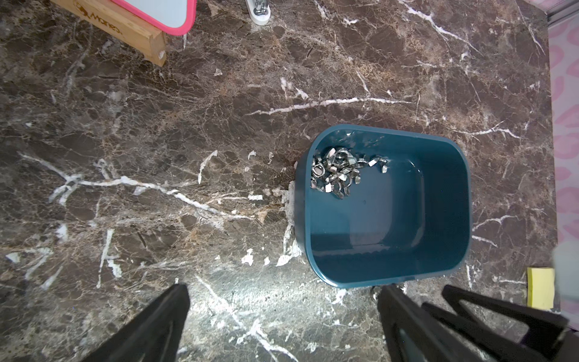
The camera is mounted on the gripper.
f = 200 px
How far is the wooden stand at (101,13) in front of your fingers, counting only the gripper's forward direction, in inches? 5.7
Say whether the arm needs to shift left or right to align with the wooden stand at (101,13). left
